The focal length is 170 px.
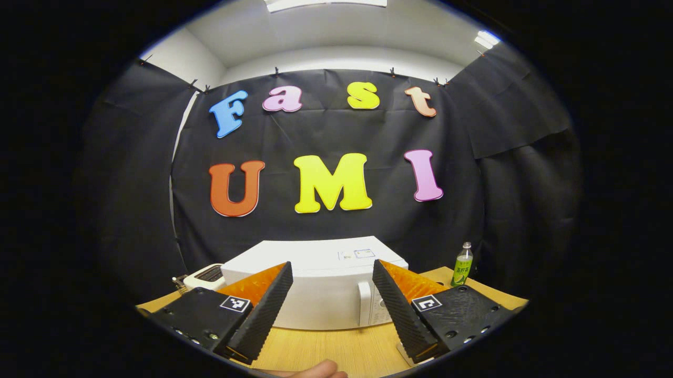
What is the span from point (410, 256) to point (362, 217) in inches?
12.24

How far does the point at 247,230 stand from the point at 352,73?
115.2 cm

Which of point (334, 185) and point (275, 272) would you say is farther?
point (334, 185)

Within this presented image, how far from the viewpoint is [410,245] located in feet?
2.17

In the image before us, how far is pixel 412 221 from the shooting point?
670 millimetres

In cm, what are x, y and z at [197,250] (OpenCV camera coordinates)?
(-69.6, 34.1, 59.5)

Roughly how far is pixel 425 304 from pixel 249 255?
0.41m

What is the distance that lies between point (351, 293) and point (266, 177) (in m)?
0.62

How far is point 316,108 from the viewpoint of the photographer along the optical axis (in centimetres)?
76.6

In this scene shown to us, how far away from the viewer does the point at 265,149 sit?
28.36 inches

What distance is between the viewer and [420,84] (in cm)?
81.1

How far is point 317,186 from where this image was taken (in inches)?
28.28

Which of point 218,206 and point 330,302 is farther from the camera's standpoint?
point 218,206

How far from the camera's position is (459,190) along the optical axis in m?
0.70

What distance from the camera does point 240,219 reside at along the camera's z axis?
0.65 metres

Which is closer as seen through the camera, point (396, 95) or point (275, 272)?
point (275, 272)

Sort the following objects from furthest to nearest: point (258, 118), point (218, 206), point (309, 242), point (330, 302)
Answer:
point (258, 118) > point (218, 206) > point (309, 242) > point (330, 302)

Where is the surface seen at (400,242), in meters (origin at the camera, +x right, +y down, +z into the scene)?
(0.286, 0.249, 0.661)

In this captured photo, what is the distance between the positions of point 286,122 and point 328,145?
0.852 feet

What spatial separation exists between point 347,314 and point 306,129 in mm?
811

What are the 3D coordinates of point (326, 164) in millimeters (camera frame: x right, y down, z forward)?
(-34, -138, 735)

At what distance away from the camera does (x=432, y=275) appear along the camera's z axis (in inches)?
20.54

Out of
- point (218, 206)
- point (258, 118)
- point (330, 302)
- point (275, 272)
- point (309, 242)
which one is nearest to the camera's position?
point (275, 272)
